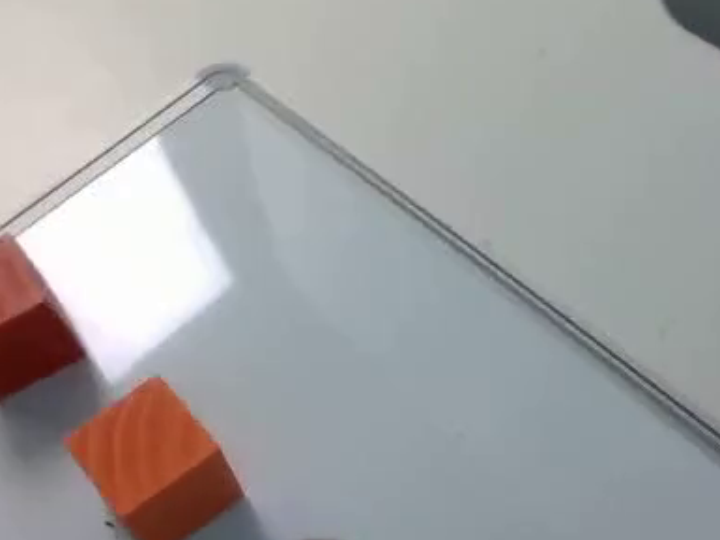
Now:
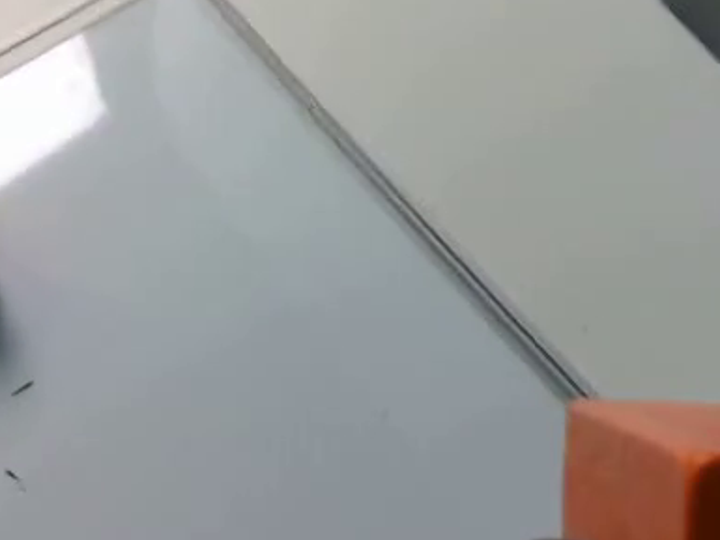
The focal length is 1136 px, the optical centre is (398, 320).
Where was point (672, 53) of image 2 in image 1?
[698, 61]
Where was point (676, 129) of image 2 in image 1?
[712, 126]
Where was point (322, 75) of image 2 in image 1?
[363, 138]
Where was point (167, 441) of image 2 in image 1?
[243, 475]
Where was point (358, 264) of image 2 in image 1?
[410, 293]
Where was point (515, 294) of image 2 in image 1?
[568, 298]
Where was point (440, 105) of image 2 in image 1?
[476, 144]
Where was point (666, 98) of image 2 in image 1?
[698, 100]
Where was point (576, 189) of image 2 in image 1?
[618, 195]
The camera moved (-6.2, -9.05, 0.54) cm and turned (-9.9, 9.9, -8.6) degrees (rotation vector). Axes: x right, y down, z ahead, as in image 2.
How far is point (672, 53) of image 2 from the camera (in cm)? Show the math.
Match in image 1: (698, 61)
Lens distortion: small
Without the rotation = (698, 61) rotated by (9.9, -9.9, 8.6) degrees = (556, -108)
Parallax in y = -108 - 53 = -161 px
Pixels from centre = -108 - 320 = -428 px
Depth = (focal length · move down - pixels from centre · move ahead) / parallax = (1136 · (-9.05) - (-428) · 0.54) / (-161) = (-10280.8 - (-231.12)) / (-161) = -10049.68 / (-161) = 62.4 cm
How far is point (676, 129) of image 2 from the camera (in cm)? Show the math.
Match in image 1: (712, 126)
Lens distortion: small
Without the rotation = (712, 126) rotated by (9.9, -9.9, 8.6) degrees = (557, -37)
Parallax in y = -37 - 129 = -166 px
Pixels from centre = -37 - 320 = -357 px
Depth = (focal length · move down - pixels from centre · move ahead) / parallax = (1136 · (-9.05) - (-357) · 0.54) / (-166) = (-10280.8 - (-192.78)) / (-166) = -10088.02 / (-166) = 60.8 cm
